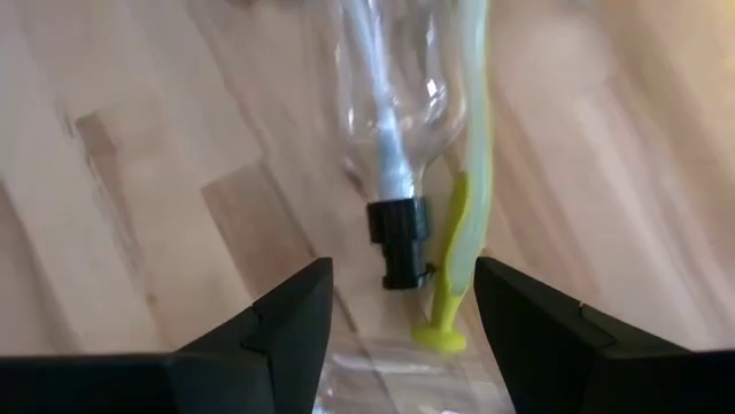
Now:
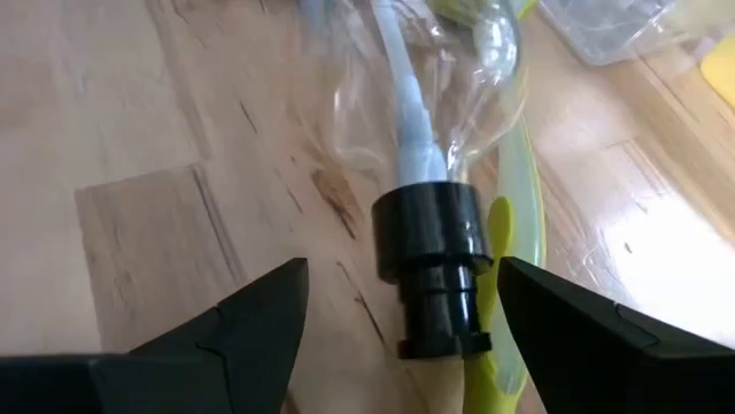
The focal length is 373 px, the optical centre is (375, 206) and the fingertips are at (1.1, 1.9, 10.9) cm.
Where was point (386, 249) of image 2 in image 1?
[374, 232]
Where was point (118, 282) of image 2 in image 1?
[236, 241]
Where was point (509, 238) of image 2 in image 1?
[466, 202]
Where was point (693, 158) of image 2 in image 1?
[665, 89]
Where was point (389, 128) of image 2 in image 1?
[377, 152]
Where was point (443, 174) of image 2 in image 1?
[408, 190]
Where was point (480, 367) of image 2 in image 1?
[442, 283]
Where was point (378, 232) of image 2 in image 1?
[371, 223]
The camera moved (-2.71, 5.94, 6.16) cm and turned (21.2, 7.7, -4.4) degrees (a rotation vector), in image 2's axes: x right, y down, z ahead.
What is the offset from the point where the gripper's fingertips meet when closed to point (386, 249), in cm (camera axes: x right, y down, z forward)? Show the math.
Same point in image 1: (374, 232)
Lens distortion: small
With the camera's turn undone = (374, 232) rotated by (-21.2, -7.7, 4.4) degrees = (312, 380)
Disparity in y = 380 - 249 = 131 px
Pixels from centre = 380 - 206 = 174 px
Depth = (focal length * move down - pixels from centre * move ahead) / disparity = (373 * 5.94 - 174 * 6.16) / 131 = (2215.62 - 1071.84) / 131 = 1143.78 / 131 = 8.7 cm
Right of the camera = (x - centre x) * depth / focal length = (386 - 375) * 8.7 / 373 = 0.3 cm
Down from the camera = (y - centre y) * depth / focal length = (249 - 206) * 8.7 / 373 = 1.0 cm
Offset = (right, down, depth) - fingertips = (0.3, 1.0, 8.7) - (1.1, 1.9, 10.9) = (-0.8, -0.9, -2.2) cm
Would the fingertips close on that exact spot? maybe
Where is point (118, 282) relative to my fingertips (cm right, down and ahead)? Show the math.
Same point in image 1: (236, 241)
Lens distortion: small
With the camera's turn undone = (236, 241) rotated by (-21.2, -7.7, 4.4) degrees = (147, 385)
Disparity in y = 385 - 282 = 103 px
Pixels from centre = 385 - 206 = 179 px
Depth = (focal length * move down - pixels from centre * move ahead) / disparity = (373 * 5.94 - 179 * 6.16) / 103 = (2215.62 - 1102.64) / 103 = 1112.98 / 103 = 10.8 cm
Right of the camera = (x - centre x) * depth / focal length = (118 - 375) * 10.8 / 373 = -7.4 cm
Down from the camera = (y - centre y) * depth / focal length = (282 - 206) * 10.8 / 373 = 2.2 cm
Offset = (right, down, depth) - fingertips = (-7.4, 2.2, 10.8) - (1.1, 1.9, 10.9) = (-8.5, 0.3, -0.1) cm
Would the fingertips close on that exact spot? no
